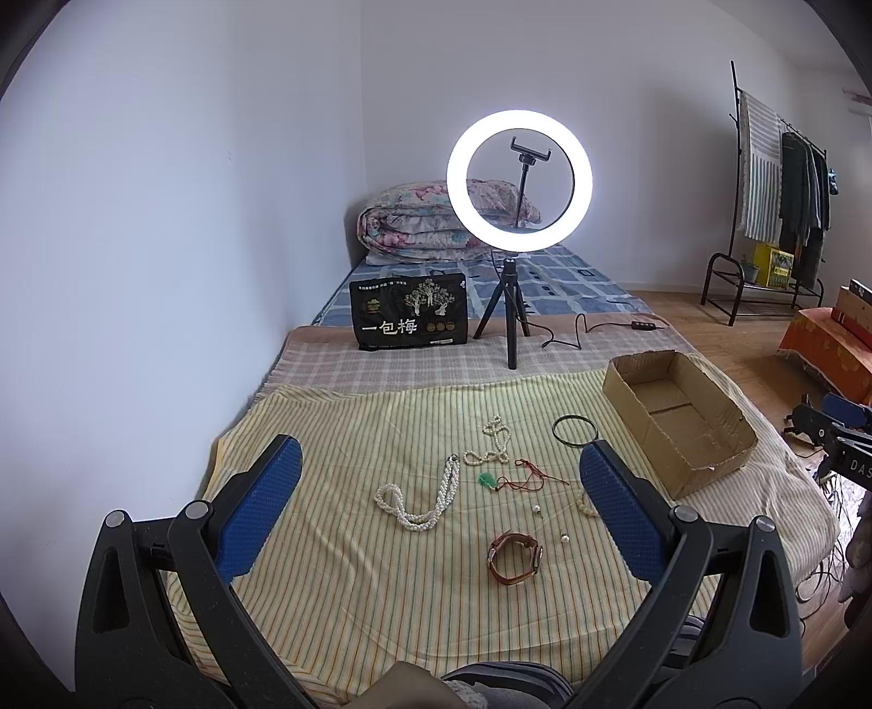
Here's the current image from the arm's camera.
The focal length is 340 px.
<question>Along whichever side is longest, how long is the black snack bag? Measure in millimeters. A rough figure will do. Say it as you would aloud.</question>
<answer>Two hundred thirty-two millimetres.</answer>
<question>Does a 80 millimetres opening suffice to grasp the black snack bag across its width?</question>
<answer>No.</answer>
<question>Of the yellow striped cloth and the black snack bag, which sits deeper in the scene?</question>
<answer>The black snack bag.</answer>
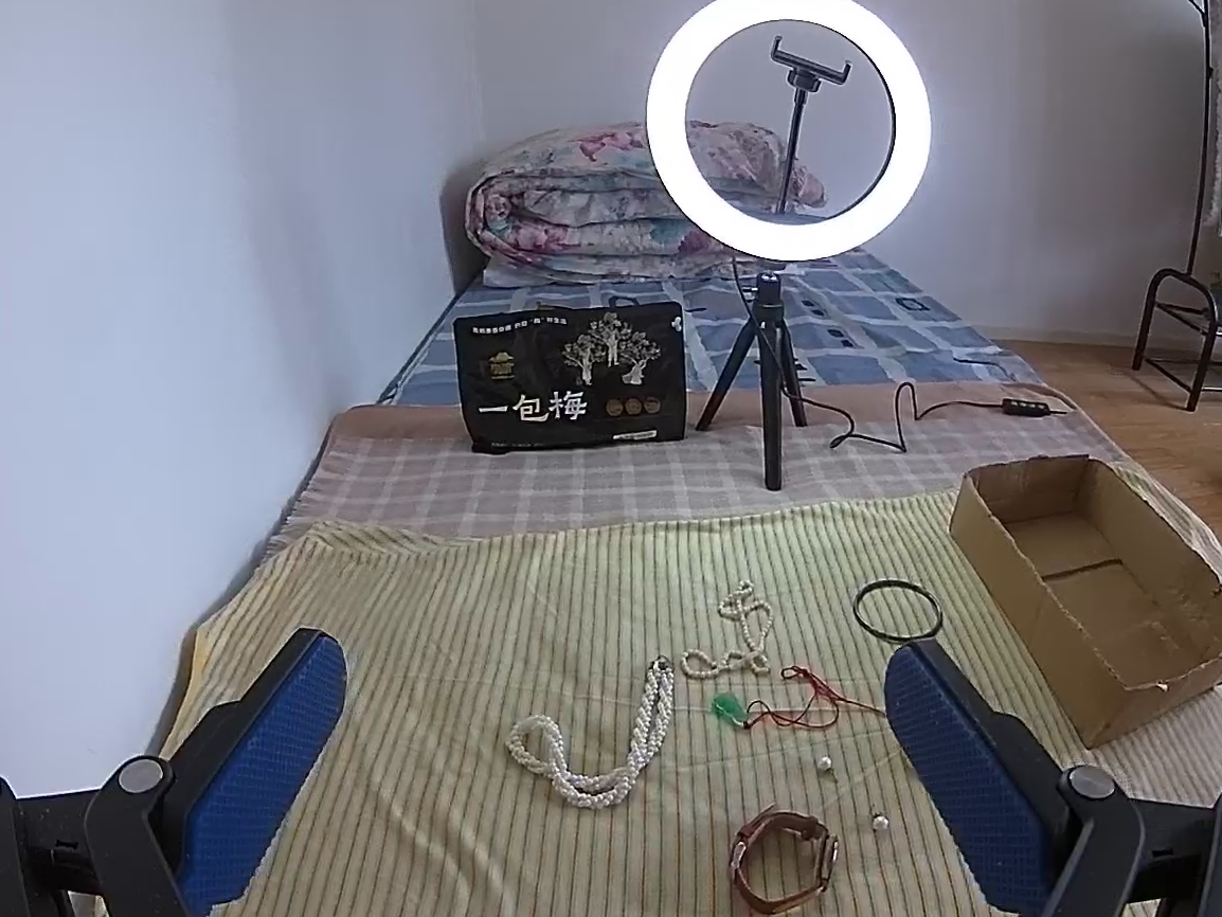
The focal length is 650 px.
<question>Of the tripod and the yellow striped cloth, which sits deeper in the scene?</question>
<answer>The tripod.</answer>
